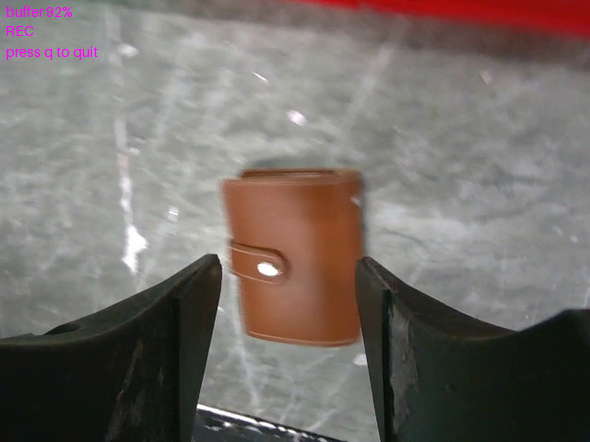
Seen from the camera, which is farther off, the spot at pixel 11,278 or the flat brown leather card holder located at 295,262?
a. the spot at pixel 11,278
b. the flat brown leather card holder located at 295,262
a. the spot at pixel 11,278
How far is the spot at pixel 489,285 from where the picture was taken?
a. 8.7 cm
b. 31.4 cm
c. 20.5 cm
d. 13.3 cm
c. 20.5 cm
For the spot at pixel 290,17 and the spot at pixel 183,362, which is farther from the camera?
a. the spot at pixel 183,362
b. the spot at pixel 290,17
b. the spot at pixel 290,17
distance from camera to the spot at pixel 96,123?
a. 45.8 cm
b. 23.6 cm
b. 23.6 cm
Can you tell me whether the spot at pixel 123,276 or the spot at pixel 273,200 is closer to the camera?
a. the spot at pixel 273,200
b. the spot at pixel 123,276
a. the spot at pixel 273,200
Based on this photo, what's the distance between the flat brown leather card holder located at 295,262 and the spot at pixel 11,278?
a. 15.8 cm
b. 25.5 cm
b. 25.5 cm
